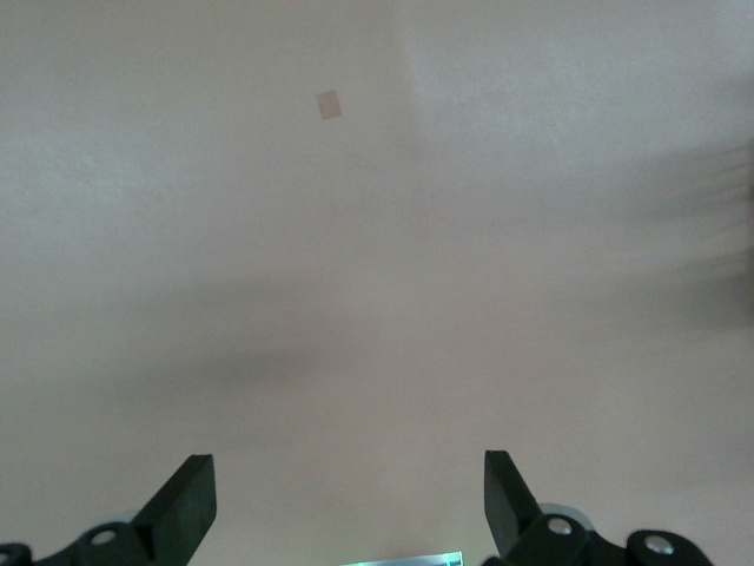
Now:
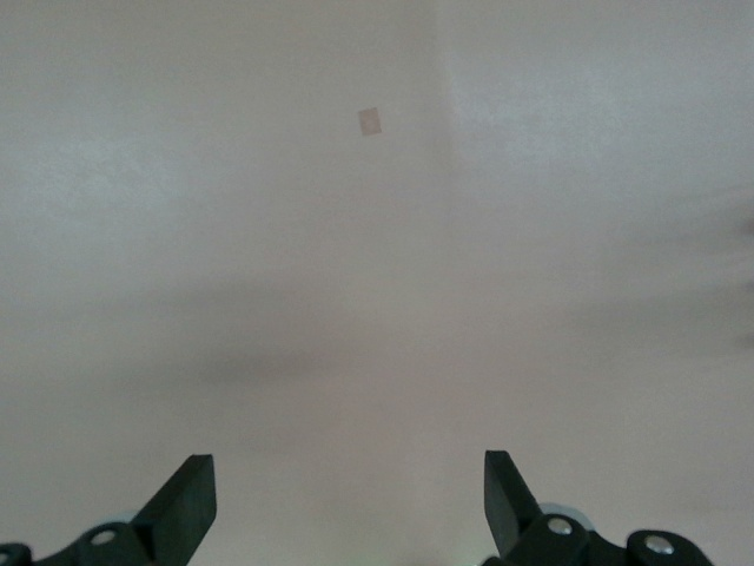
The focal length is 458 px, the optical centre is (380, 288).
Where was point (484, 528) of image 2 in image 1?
[467, 515]
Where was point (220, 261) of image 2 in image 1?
[183, 255]
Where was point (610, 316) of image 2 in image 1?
[584, 295]
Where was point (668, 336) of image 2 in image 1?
[643, 313]
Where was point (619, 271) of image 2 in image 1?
[591, 249]
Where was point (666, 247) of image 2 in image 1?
[637, 222]
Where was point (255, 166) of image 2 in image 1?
[212, 156]
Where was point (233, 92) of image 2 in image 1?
[186, 79]
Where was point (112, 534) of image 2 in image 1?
on the gripper
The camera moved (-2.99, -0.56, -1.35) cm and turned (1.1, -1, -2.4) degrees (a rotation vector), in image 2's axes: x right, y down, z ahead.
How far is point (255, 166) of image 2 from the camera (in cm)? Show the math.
Match in image 1: (212, 156)
Lens distortion: small
Without the rotation = (212, 156) rotated by (-1.1, 1, 2.4) degrees = (227, 160)
Shift in x = 227 − 255 = -28 px
Pixels from centre = 227 − 380 = -153 px
Depth = (focal length × move right − pixels from centre × move ahead) ÷ shift = (458 × (-2.99) − (-153) × (-1.35)) ÷ (-28) = (-1369.42 − 206.55) ÷ (-28) = -1575.97 ÷ (-28) = 56.3 cm
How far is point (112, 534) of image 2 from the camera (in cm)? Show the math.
Match in image 1: it moves with the camera, so can't triangulate
Depth by eye ≈ 10.4 cm
